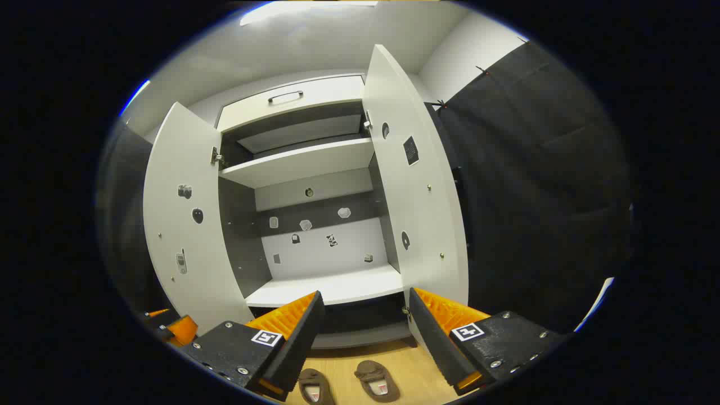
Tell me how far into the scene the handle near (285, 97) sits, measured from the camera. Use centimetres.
44.9 centimetres
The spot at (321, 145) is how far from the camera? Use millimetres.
465 millimetres
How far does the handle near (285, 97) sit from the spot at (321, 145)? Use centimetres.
26.1 centimetres
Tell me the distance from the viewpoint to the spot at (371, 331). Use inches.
17.9 inches
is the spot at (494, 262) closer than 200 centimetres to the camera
yep
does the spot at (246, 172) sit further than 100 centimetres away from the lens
nope
